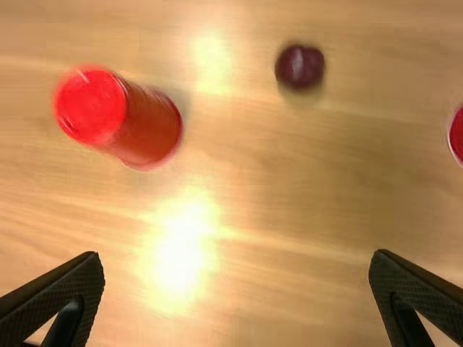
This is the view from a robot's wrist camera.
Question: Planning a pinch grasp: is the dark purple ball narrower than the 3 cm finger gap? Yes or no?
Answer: no

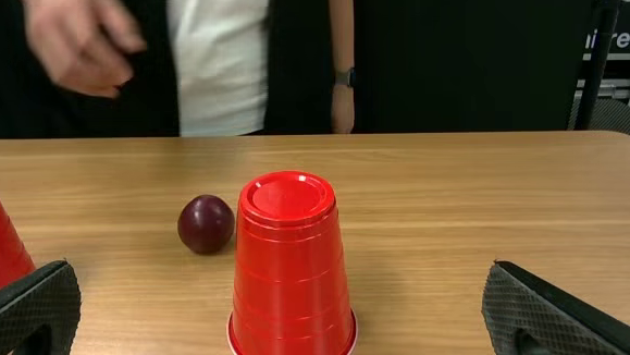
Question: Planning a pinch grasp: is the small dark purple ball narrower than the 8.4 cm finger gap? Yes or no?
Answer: yes

